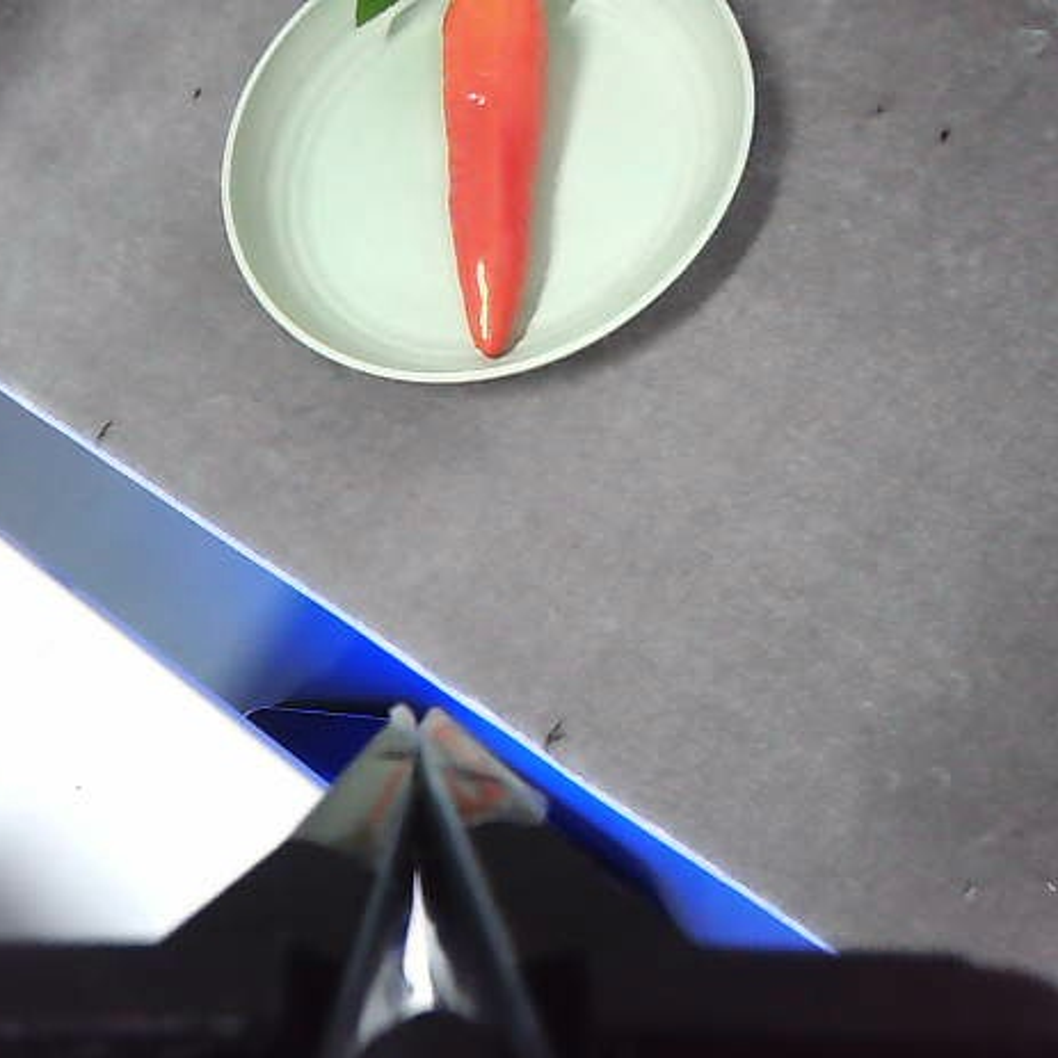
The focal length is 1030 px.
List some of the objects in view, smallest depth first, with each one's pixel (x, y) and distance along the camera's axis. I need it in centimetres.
1. red chili pepper: [494, 51], 36.7 cm
2. light green plate: [334, 179], 41.9 cm

